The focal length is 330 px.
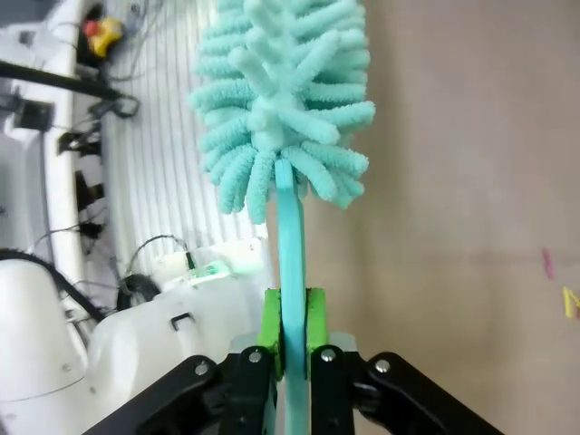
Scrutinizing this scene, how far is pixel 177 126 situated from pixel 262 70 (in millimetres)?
542

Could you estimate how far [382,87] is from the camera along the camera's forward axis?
0.285 metres

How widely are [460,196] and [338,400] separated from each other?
0.237 m

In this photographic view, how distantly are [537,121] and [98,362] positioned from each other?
50.9cm

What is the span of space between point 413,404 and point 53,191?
0.851 metres

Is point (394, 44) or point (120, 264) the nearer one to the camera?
point (394, 44)

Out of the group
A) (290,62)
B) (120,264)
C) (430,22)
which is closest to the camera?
(290,62)

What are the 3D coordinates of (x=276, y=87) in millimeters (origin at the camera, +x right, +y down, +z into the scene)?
(-5, -49, 110)

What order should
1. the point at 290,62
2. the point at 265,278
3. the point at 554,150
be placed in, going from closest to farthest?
1. the point at 290,62
2. the point at 554,150
3. the point at 265,278

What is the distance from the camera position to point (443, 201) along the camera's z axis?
267 mm

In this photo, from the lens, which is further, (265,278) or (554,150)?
(265,278)

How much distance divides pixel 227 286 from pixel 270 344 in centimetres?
38.4

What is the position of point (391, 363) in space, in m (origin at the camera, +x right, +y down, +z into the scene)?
(0.031, 0.043, 0.091)

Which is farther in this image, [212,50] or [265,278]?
[265,278]

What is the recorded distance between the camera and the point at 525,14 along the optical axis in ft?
0.699

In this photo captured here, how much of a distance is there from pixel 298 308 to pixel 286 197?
4.2 cm

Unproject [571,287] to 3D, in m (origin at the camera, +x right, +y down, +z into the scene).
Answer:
(0.251, 0.057, 0.212)

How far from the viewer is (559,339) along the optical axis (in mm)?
215

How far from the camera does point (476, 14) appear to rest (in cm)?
23.7

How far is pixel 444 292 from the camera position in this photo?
10.58 inches

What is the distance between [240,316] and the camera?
18.48 inches

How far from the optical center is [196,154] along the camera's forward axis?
56.5cm

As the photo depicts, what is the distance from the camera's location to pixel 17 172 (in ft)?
2.435
